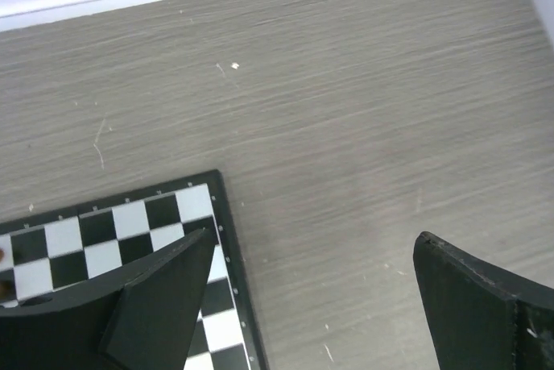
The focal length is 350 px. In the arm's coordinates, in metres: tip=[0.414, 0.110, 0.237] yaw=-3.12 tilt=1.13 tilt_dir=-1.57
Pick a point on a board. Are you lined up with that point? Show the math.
Board: pixel (66, 244)
Where the gripper would land, going straight down: (302, 268)
Offset right in the picture ≈ -0.230 m
Offset up in the picture ≈ 0.019 m
Picture right, in the arm's axes = (cos(yaw), sin(yaw)) = (cos(-3.12), sin(-3.12)) = (-1.000, -0.022)
Picture up, in the arm's axes = (-sin(yaw), cos(yaw)) = (0.022, -1.000)
Move = offset right * picture right + offset up * picture up = -0.230 * (-1.000, -0.022) + 0.019 * (0.022, -1.000) = (0.230, -0.014) m
New position = tip + move = (0.414, 0.110) + (0.230, -0.014) = (0.644, 0.096) m
Distance to move = sqrt(0.230^2 + (-0.014)^2) = 0.230 m
Lined up (within 0.02 m)? 0.230 >= 0.02, so no
